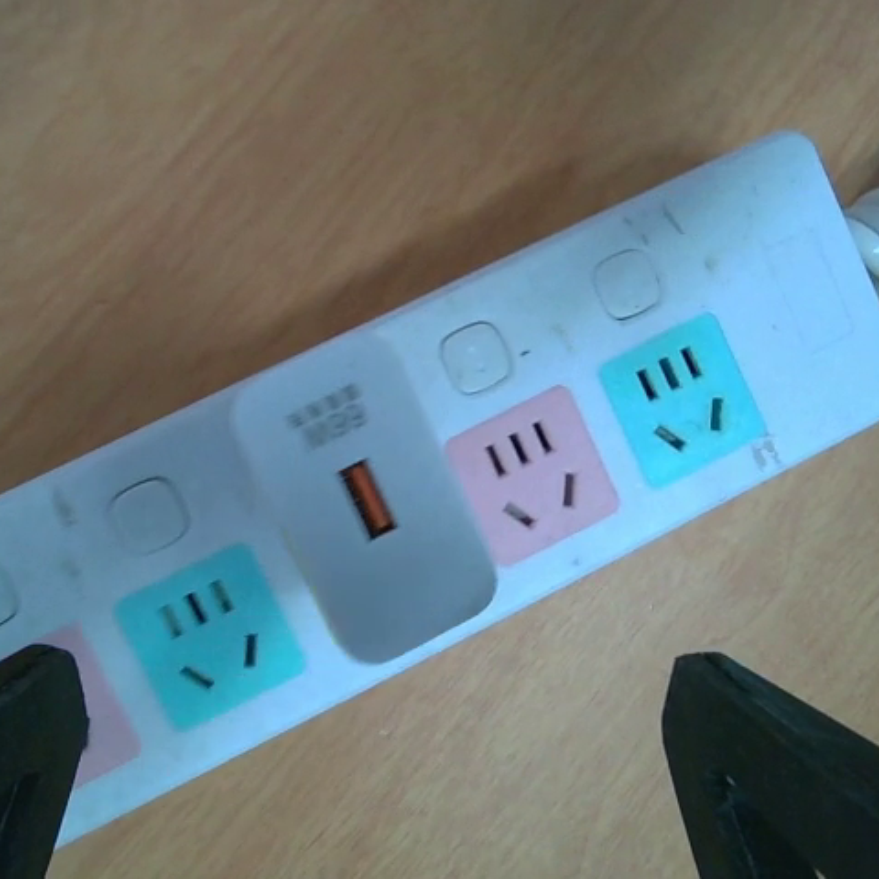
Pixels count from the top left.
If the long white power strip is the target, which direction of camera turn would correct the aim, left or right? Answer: Left
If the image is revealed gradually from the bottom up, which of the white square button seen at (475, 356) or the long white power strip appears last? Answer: The white square button
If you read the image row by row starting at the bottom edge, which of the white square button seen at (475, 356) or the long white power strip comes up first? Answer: The long white power strip
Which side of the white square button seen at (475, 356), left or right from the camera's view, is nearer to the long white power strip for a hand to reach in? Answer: Left
